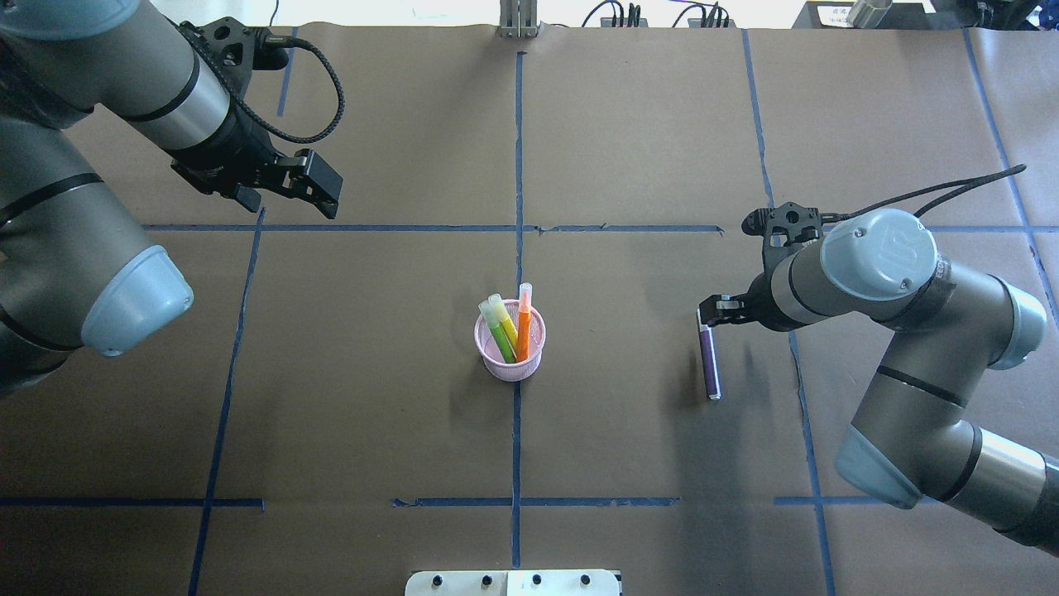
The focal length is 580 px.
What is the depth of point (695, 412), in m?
0.798
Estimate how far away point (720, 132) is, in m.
0.968
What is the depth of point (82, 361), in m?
0.818
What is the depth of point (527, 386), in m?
0.810
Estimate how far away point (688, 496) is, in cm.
76.0
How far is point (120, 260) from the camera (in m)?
0.386
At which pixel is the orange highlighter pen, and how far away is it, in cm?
(524, 307), 74.1 cm
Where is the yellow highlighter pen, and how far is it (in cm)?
(502, 312), 75.0 cm
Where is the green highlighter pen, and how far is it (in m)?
(486, 310), 0.735 m
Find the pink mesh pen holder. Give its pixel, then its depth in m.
(526, 371), 0.803 m
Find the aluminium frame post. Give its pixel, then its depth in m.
(518, 18), 0.992 m
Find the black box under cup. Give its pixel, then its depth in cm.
(901, 15), 110.6 cm
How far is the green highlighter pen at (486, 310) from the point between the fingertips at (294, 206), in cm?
25.5
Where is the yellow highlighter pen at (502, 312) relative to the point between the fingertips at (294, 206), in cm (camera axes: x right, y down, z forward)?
22.4, 11.9, 11.3
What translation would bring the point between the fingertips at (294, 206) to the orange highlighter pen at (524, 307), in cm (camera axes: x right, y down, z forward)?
25.2, 11.3, 10.4
